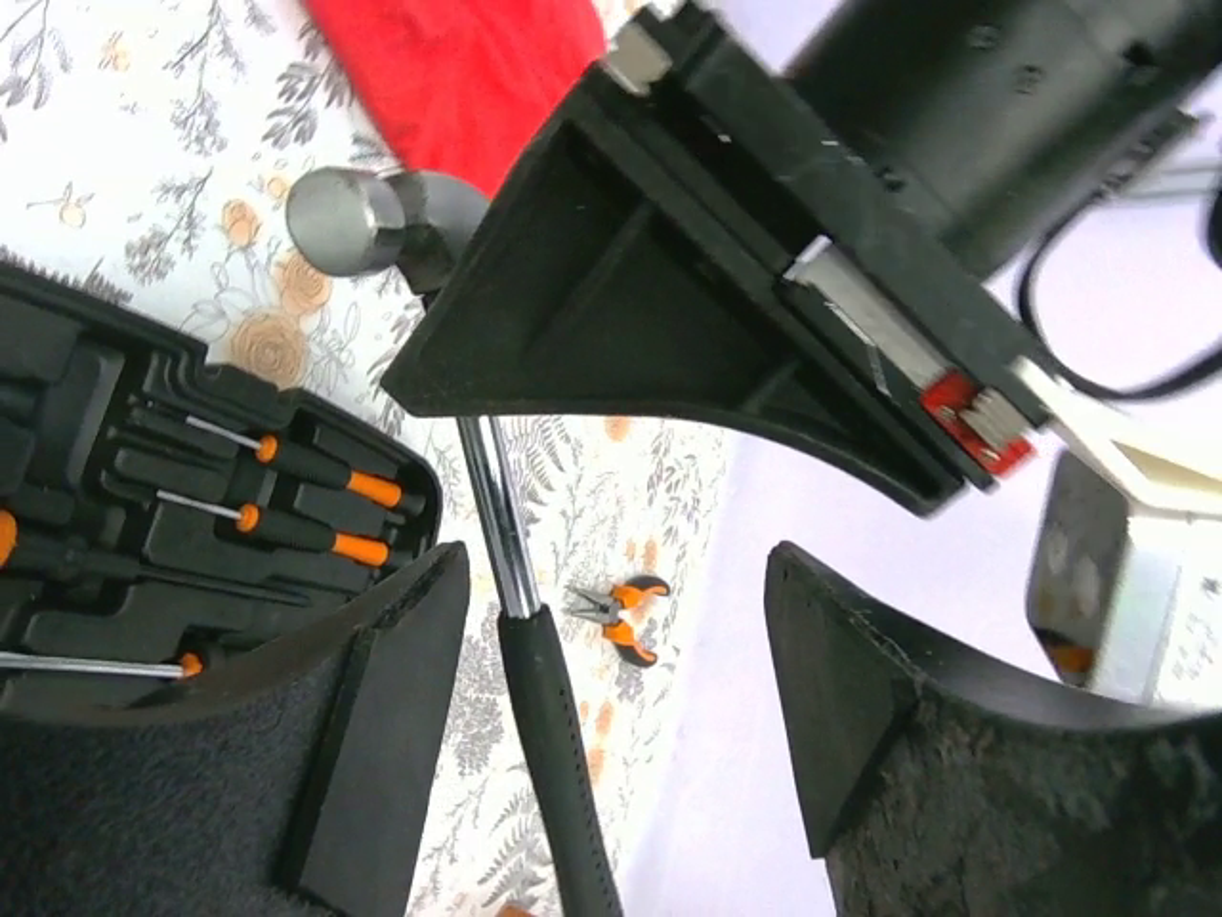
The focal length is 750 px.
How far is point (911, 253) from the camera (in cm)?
11.1
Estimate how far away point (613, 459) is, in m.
0.608
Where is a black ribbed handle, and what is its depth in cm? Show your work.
Pixel: (537, 673)
Edges: (529, 773), (585, 760)
Size in pixels = sqrt((585 - 529)^2 + (773 - 760)^2) = 57 px
Actual size ≈ 1.5 cm
Distance from the camera = focal length * actual size / size in pixels = 750 * 1.5 / 57 = 19.7 cm
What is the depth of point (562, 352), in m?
0.156
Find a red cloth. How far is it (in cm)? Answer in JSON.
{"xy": [455, 77], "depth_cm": 39.1}
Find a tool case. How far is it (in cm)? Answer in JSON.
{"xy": [104, 386], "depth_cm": 26.6}
